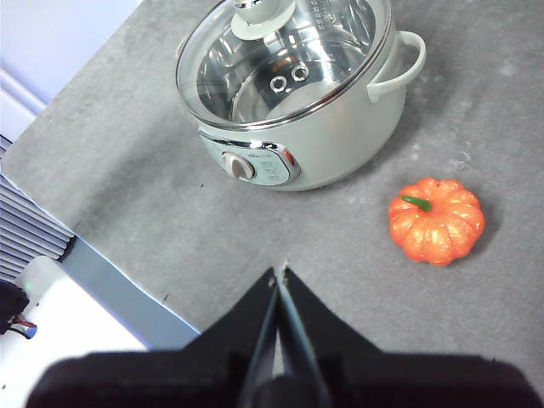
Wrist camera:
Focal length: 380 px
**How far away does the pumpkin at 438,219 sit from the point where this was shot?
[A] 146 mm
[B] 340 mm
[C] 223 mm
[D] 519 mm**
B

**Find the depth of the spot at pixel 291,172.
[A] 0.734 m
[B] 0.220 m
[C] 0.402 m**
C

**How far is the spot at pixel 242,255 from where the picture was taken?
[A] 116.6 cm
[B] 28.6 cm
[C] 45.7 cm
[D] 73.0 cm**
C

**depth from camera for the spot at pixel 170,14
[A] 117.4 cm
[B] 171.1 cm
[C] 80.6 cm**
C

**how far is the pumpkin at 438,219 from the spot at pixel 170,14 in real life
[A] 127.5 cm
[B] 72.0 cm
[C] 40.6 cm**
B

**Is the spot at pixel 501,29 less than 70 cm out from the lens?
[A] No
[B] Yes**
B

